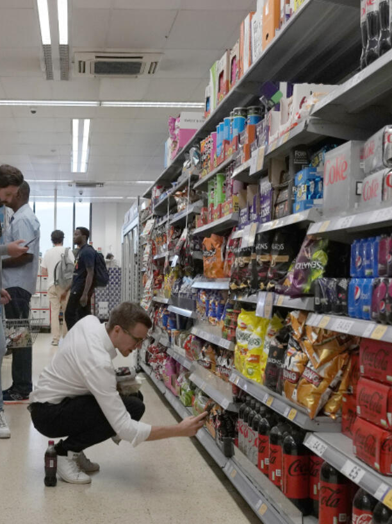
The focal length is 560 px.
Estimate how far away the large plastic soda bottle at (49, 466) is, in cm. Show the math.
Edges: (50, 440), (50, 486)
Physical size ≈ 24.1 cm
Size in pixels = 486 - 440 = 46 px
Distance = focal length * physical size / size in pixels = 560 * 24.1 / 46 = 293.4 cm
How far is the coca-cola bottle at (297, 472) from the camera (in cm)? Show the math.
Edges: (294, 428), (296, 506)
Physical size ≈ 29.6 cm
Size in pixels = sqrt((296 - 294)^2 + (506 - 428)^2) = 78 px
Distance = focal length * physical size / size in pixels = 560 * 29.6 / 78 = 212.5 cm
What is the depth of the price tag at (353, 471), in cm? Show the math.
Edges: (342, 465), (362, 478)
Physical size ≈ 7.0 cm
Size in pixels = sqrt((362 - 342)^2 + (478 - 465)^2) = 24 px
Distance = focal length * physical size / size in pixels = 560 * 7.0 / 24 = 163.3 cm
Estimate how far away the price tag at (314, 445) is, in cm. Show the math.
Edges: (304, 437), (325, 451)
Physical size ≈ 8.6 cm
Size in pixels = sqrt((325 - 304)^2 + (451 - 437)^2) = 25 px
Distance = focal length * physical size / size in pixels = 560 * 8.6 / 25 = 192.6 cm
